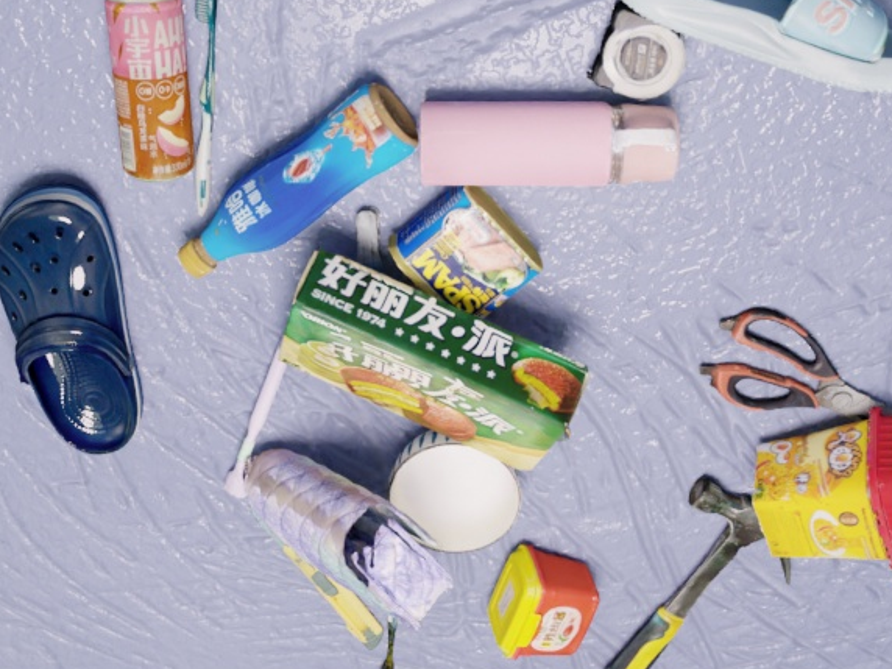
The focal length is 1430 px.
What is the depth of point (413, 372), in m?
1.132
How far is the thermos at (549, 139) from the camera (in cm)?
110.0
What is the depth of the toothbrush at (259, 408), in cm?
126.1
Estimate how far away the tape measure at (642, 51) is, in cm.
109.0
